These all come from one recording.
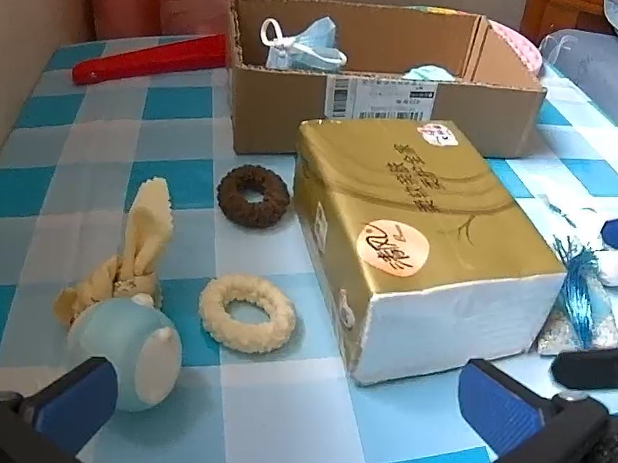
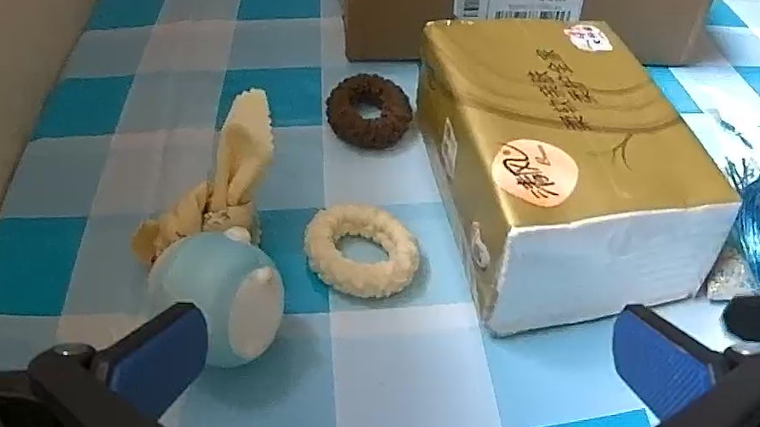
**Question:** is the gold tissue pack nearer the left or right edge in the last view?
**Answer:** right

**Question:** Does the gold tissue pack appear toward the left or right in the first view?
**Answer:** right

